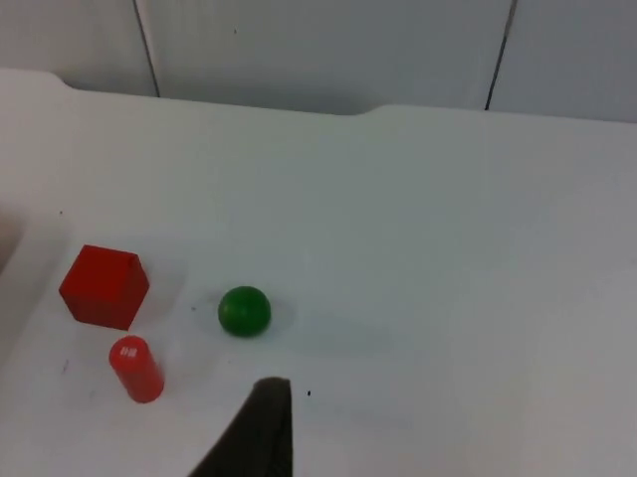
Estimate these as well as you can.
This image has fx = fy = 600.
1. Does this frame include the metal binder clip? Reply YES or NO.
NO
